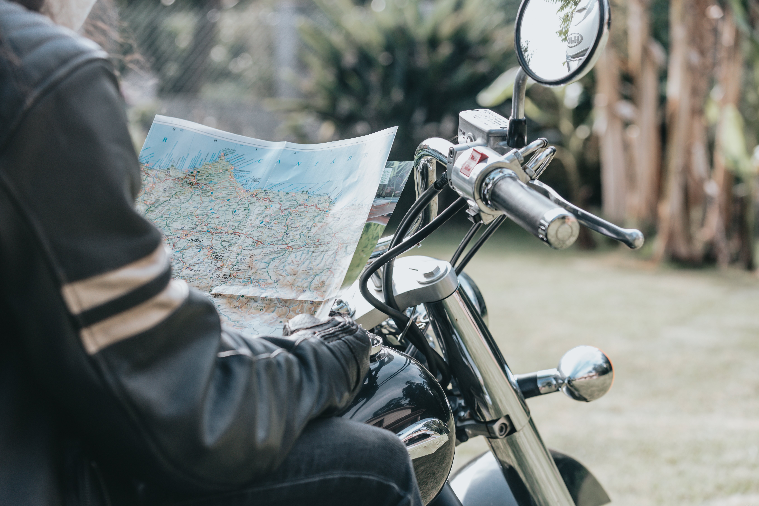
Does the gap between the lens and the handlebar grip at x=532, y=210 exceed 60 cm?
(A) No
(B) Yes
B
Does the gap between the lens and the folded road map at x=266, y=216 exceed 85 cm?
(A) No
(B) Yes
B
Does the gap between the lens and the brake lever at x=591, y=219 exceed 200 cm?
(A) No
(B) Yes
A
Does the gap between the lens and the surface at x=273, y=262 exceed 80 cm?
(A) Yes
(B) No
A
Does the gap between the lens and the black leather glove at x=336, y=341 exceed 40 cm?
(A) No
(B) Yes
B
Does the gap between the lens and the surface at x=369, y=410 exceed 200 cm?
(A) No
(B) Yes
A
